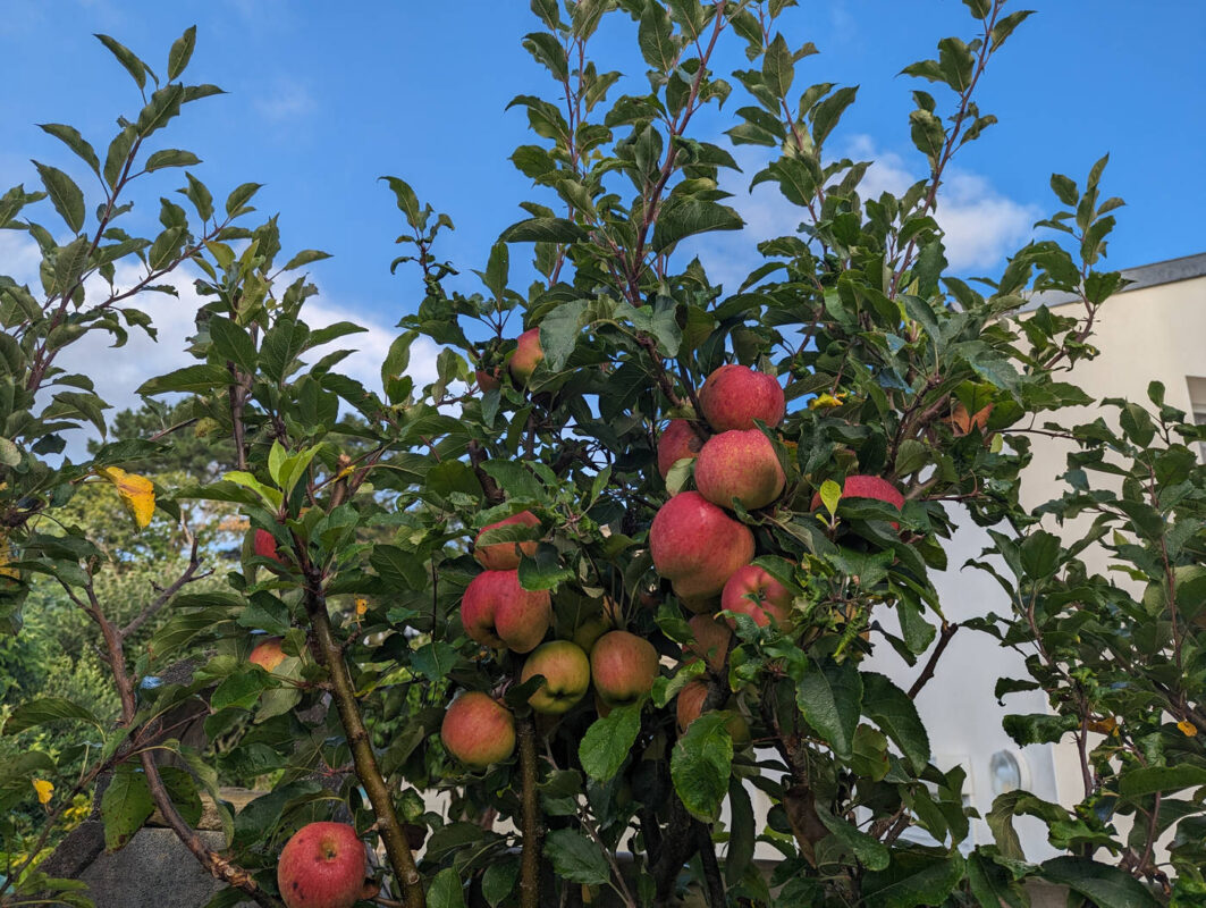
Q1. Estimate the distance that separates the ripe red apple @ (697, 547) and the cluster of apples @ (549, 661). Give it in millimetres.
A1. 172 millimetres

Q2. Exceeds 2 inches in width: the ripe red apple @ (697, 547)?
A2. yes

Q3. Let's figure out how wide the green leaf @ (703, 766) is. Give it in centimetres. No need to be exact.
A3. 4 centimetres

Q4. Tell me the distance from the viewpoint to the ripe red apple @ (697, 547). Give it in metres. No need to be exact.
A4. 0.96 metres

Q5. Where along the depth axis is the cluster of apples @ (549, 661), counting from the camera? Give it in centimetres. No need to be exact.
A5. 103 centimetres

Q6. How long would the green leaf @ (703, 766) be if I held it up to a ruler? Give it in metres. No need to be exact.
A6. 0.07 metres

